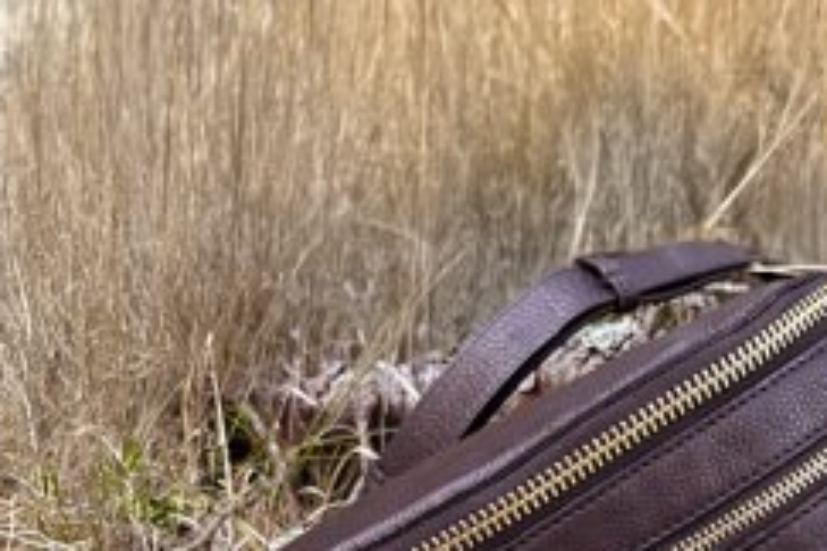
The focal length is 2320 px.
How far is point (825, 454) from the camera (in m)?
0.715
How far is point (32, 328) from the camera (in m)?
1.047
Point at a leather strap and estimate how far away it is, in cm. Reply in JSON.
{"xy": [546, 331], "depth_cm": 79.4}
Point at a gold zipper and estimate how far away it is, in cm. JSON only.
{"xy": [454, 532], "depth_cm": 69.0}
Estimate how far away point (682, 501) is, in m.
0.701
